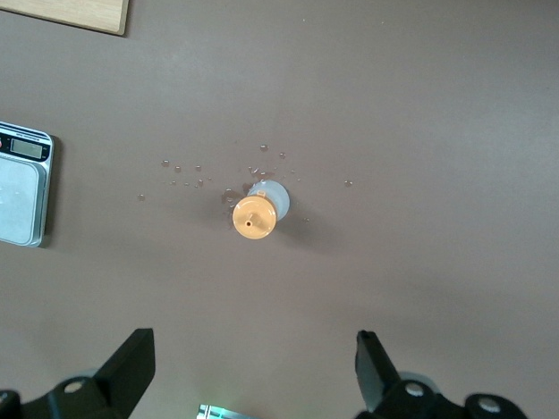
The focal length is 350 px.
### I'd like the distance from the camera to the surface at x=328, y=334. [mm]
The camera is 602 mm from the surface at x=328, y=334.

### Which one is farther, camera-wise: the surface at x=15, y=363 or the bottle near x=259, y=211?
Farther: the surface at x=15, y=363

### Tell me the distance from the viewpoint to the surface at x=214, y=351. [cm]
It's roughly 62.9 cm from the lens.

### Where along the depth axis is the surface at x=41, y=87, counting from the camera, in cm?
That's 58.3 cm.

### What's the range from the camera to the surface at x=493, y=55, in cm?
The surface at x=493, y=55 sits about 51.0 cm away.

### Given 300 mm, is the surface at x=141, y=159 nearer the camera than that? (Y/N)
N

